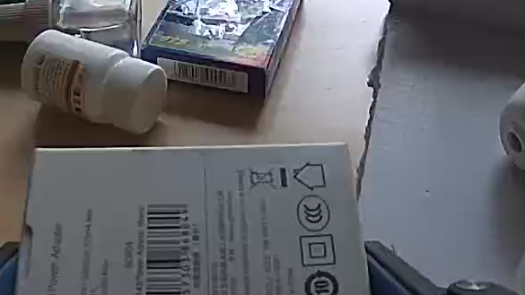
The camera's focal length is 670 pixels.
The side of the image the cardboard box at (182, 278) must move toward to reach the white bottle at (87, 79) is the left.
the white bottle is the destination; in depth from the camera, the cardboard box at (182, 278) goes farther
Looking at the image, the cardboard box at (182, 278) is positioned relative to the white bottle in this vertical direction: down.
